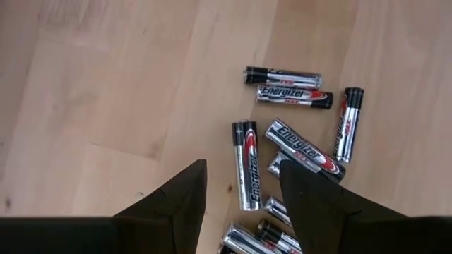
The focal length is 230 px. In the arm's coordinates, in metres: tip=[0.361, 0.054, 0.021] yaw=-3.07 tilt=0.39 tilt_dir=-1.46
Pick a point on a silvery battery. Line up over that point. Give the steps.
Silvery battery: at (297, 147)
Spot straight below the gripper: (247, 165)
Offset right in the image: about 0.028 m
Offset up in the image: about 0.009 m
Image right, in the arm's axes = (cos(yaw), sin(yaw)) = (cos(-3.07), sin(-3.07)) = (-0.997, -0.072)
Image up, in the arm's axes = (-sin(yaw), cos(yaw)) = (0.072, -0.997)
Move = offset right * image right + offset up * image up = 0.028 * (-0.997, -0.072) + 0.009 * (0.072, -0.997) = (-0.027, -0.011) m
Target = tip + move = (0.361, 0.054) + (-0.027, -0.011) = (0.334, 0.043) m
Distance to move = sqrt((-0.027)^2 + (-0.011)^2) = 0.029 m
Lined up before moving (within 0.02 m)? 0.029 >= 0.02, so no
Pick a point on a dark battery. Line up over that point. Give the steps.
Dark battery: at (258, 75)
Spot straight below the gripper: (247, 165)
Offset right in the image: about 0.007 m
Offset up in the image: about 0.050 m
Image right, in the arm's axes = (cos(yaw), sin(yaw)) = (cos(-3.07), sin(-3.07)) = (-0.997, -0.072)
Image up, in the arm's axes = (-sin(yaw), cos(yaw)) = (0.072, -0.997)
Move = offset right * image right + offset up * image up = 0.007 * (-0.997, -0.072) + 0.050 * (0.072, -0.997) = (-0.003, -0.050) m
Target = tip + move = (0.361, 0.054) + (-0.003, -0.050) = (0.358, 0.004) m
Distance to move = sqrt((-0.003)^2 + (-0.050)^2) = 0.050 m
Lined up before moving (within 0.02 m)? 0.050 >= 0.02, so no
